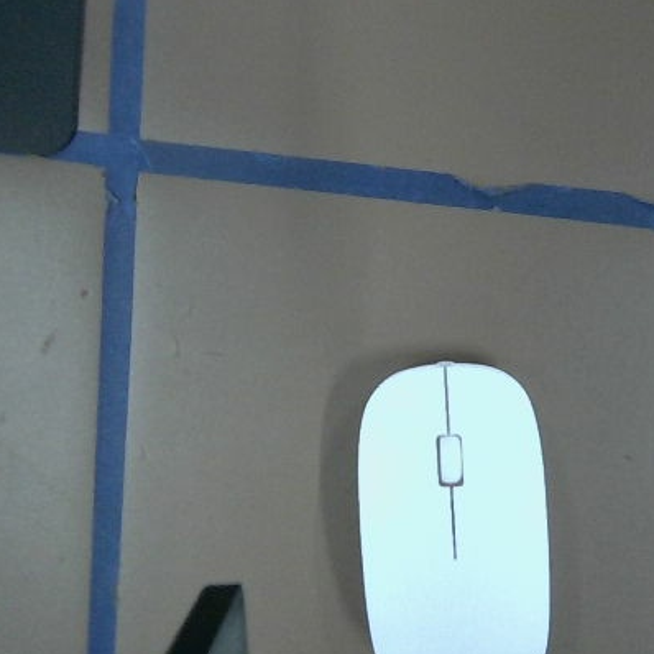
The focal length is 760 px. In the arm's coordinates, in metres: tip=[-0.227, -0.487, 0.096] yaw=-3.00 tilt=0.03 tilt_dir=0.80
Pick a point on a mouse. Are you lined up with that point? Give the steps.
Mouse: at (451, 460)
Going straight down, the gripper lands at: (461, 480)
Gap right in the image ~ -0.003 m
Gap up in the image ~ 0.006 m
Image right, in the arm's axes = (cos(yaw), sin(yaw)) = (cos(-3.00), sin(-3.00)) = (-0.990, -0.141)
Image up, in the arm's axes = (-sin(yaw), cos(yaw)) = (0.141, -0.990)
Move = gap right * image right + gap up * image up = -0.003 * (-0.990, -0.141) + 0.006 * (0.141, -0.990) = (0.004, -0.006) m
Goal = tip + move = (-0.227, -0.487) + (0.004, -0.006) = (-0.223, -0.493) m
Distance to move = sqrt(0.004**2 + (-0.006)**2) = 0.007 m
Lined up (within 0.02 m)? 0.007 < 0.02, so yes
